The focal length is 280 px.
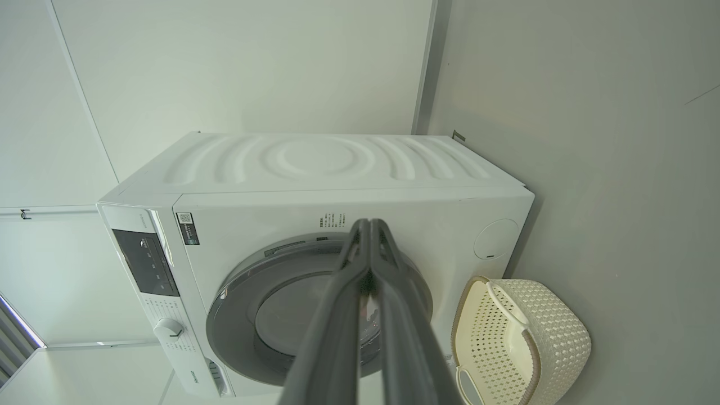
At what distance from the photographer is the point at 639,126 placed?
37.1 centimetres

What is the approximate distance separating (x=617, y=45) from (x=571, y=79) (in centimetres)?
8.5

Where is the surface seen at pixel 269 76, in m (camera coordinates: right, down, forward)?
(-0.288, -0.463, 0.879)

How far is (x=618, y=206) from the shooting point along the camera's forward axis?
402 millimetres

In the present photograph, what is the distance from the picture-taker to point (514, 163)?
2.066 feet

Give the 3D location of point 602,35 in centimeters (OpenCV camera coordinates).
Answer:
(38.8, -29.7, 42.2)

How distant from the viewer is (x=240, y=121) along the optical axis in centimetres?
92.3

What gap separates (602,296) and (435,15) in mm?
909

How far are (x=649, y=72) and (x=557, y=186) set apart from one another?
0.210 meters

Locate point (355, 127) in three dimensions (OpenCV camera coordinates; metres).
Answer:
(-0.015, -0.333, 0.981)

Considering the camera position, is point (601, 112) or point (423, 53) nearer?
point (601, 112)

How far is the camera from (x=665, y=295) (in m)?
0.336

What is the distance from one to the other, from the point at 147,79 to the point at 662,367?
1305mm

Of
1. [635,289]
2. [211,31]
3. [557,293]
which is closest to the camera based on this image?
[635,289]

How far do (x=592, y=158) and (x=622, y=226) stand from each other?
0.122m

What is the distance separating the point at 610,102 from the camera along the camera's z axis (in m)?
0.414

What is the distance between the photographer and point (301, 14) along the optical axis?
0.818 m

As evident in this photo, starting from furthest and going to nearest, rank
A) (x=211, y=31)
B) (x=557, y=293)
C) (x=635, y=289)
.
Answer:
1. (x=211, y=31)
2. (x=557, y=293)
3. (x=635, y=289)

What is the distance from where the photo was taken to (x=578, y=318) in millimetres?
456

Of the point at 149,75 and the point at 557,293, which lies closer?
the point at 557,293

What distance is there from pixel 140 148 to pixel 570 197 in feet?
3.932

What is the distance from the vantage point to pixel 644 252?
14.34 inches

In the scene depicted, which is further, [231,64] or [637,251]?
[231,64]
